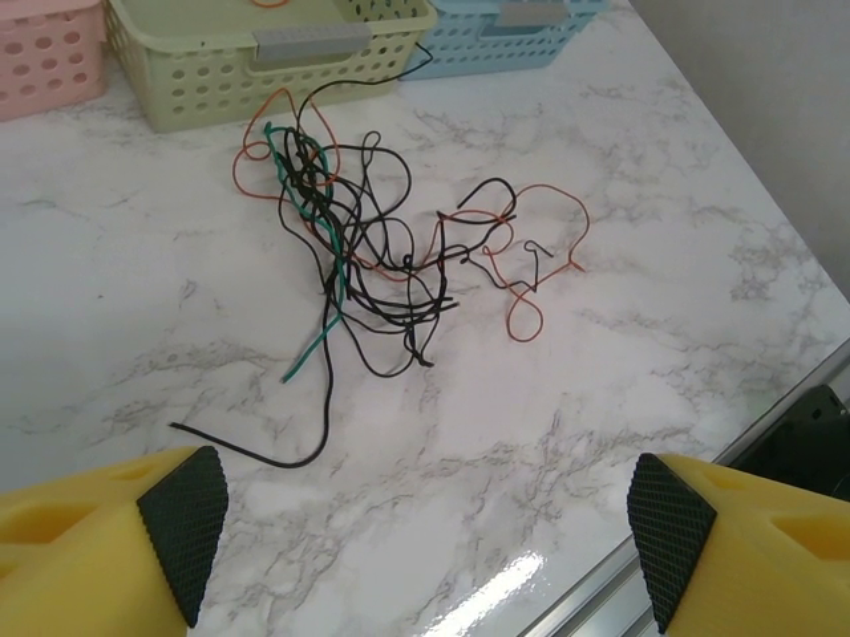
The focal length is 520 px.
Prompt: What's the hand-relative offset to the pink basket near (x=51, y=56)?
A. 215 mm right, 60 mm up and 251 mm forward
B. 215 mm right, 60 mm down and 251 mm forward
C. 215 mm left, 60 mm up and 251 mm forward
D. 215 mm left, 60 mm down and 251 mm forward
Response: C

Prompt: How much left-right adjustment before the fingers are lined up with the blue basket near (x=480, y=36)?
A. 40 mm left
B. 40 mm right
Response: B

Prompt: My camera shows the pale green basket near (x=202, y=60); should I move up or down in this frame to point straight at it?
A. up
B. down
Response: A

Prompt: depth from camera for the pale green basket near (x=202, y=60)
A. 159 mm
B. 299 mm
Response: B

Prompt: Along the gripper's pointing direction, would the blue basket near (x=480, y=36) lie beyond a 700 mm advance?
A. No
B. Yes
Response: A

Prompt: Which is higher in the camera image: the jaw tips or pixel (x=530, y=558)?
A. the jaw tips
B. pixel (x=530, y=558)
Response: A

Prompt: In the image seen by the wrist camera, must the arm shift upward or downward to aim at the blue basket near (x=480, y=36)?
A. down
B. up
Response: B

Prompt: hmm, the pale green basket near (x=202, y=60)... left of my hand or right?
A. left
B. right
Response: A

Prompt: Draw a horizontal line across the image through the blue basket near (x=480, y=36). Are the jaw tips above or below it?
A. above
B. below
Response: B

